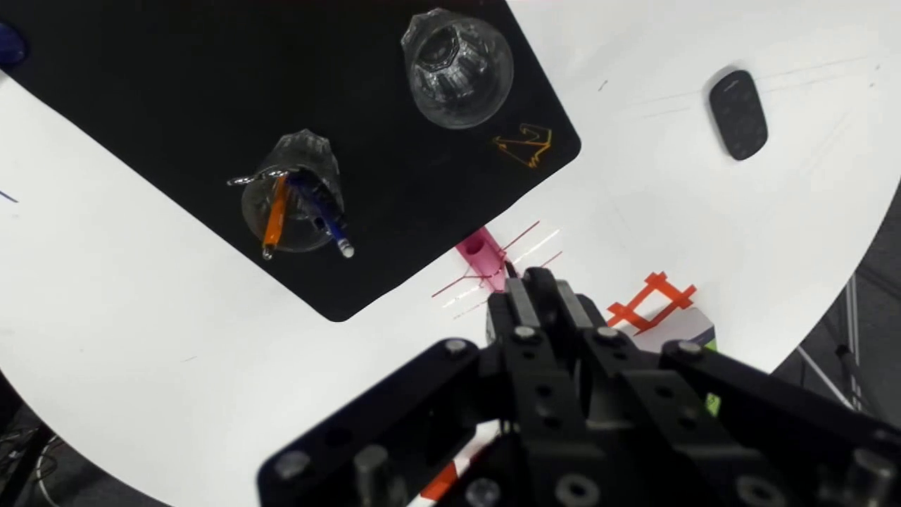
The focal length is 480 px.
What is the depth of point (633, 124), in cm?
53.9
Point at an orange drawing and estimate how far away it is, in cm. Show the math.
Position in the image: (526, 148)
Edges: (513, 157), (532, 124)
Size in pixels = √((532 - 513)² + (157 - 124)²) = 38 px
True size ≈ 4.0 cm
Depth = focal length × true size / size in pixels = 480 × 4.0 / 38 = 50.5 cm
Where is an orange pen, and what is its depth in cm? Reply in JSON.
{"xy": [279, 201], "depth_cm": 36.7}
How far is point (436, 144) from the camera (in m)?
0.505
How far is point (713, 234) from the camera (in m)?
0.656
